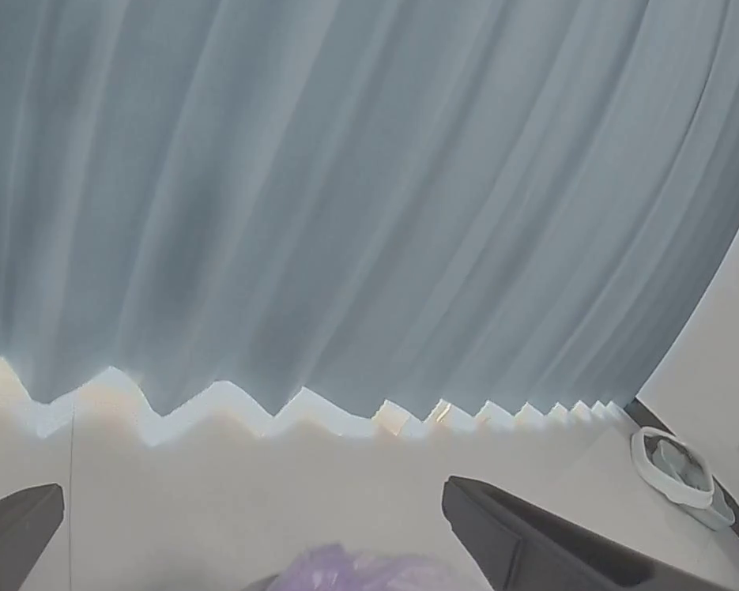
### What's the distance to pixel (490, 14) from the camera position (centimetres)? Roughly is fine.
56 cm.

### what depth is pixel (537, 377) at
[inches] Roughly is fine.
46 in.

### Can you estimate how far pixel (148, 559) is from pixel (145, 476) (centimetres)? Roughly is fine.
14 cm.

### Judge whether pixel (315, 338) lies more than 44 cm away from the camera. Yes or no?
Yes.

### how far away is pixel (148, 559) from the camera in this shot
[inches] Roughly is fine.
17 in.

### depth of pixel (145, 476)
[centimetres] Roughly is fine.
53 cm.

